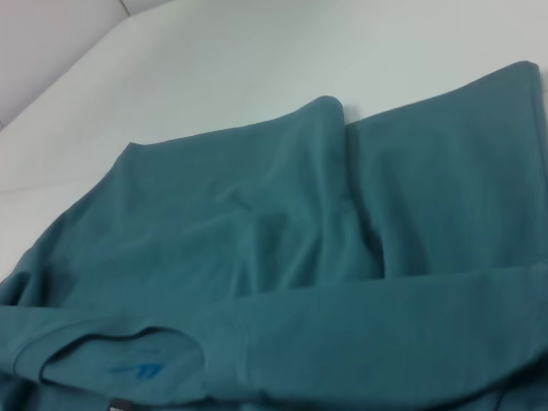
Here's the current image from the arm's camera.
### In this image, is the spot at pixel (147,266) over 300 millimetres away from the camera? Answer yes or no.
Yes

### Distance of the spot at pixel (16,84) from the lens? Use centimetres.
110.9 centimetres

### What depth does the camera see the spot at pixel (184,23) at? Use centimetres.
105.8 centimetres

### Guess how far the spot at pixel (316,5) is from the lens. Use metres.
0.818 metres

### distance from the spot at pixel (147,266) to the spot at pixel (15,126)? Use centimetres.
66.1 centimetres

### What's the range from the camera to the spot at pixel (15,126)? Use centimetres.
103.6 centimetres

